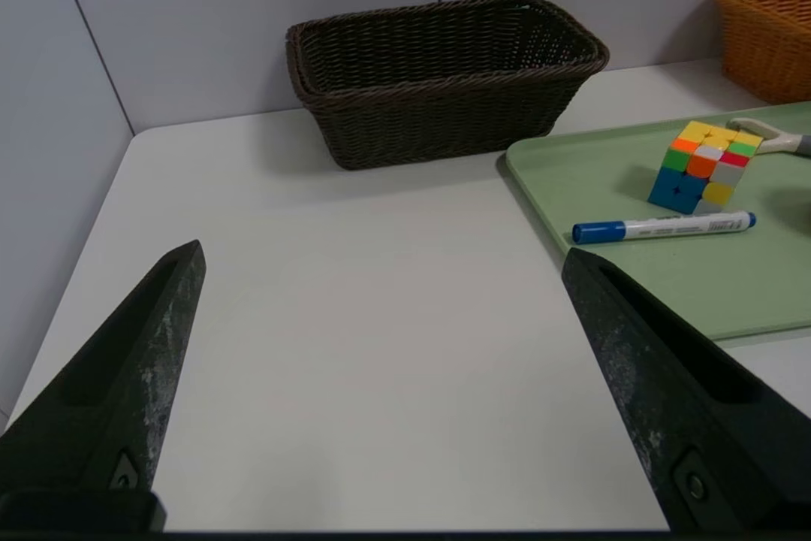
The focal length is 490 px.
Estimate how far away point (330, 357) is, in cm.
35.0
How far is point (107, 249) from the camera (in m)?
0.465
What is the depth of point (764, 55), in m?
0.521
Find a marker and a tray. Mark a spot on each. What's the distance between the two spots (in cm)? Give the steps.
Marker: at (664, 227), depth ≈ 38.9 cm
Tray: at (752, 293), depth ≈ 35.3 cm
Difference across the image ≈ 6.6 cm
Depth difference = 38.9 - 35.3 = 3.6 cm
Total distance = sqrt(difference across the image^2 + depth difference^2) = sqrt(6.6^2 + 3.6^2) = 7.5 cm
